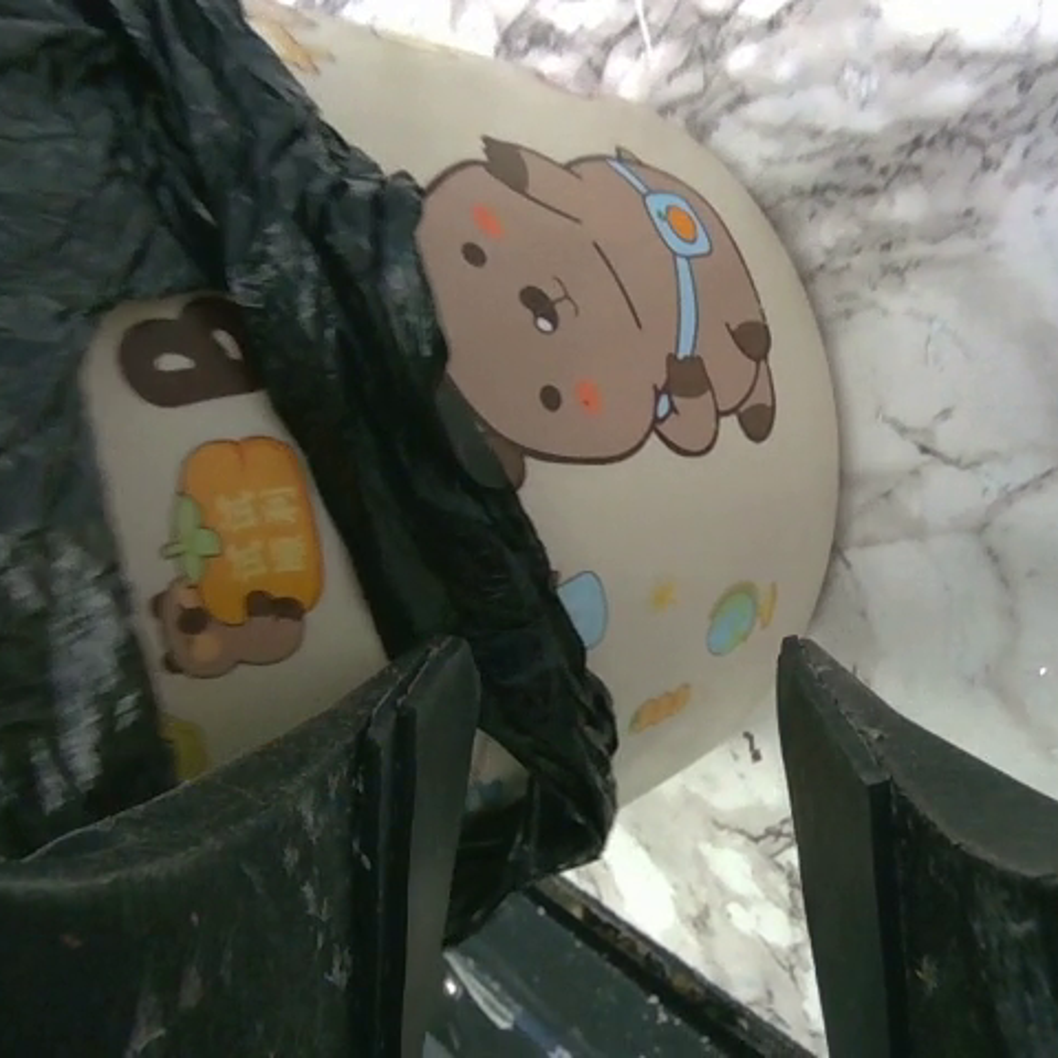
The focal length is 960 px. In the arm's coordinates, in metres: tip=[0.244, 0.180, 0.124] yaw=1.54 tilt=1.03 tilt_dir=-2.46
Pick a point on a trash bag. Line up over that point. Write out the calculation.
Trash bag: at (9, 164)
Where the gripper would land: (986, 558)
Error right in the image ≈ -0.034 m
Error up in the image ≈ 0.070 m
Image right, in the arm's axes = (cos(yaw), sin(yaw)) = (cos(1.54), sin(1.54)) = (0.031, 1.000)
Image up, in the arm's axes = (-sin(yaw), cos(yaw)) = (-1.000, 0.031)
Move = error right × image right + error up × image up = -0.034 × (0.031, 1.000) + 0.070 × (-1.000, 0.031) = (-0.071, -0.032) m
Goal = tip + move = (0.244, 0.180) + (-0.071, -0.032) = (0.173, 0.148) m
Distance to move = √((-0.071)² + (-0.032)²) = 0.078 m
Lined up to begin with (within 0.02 m)? 0.078 ≥ 0.02, so no
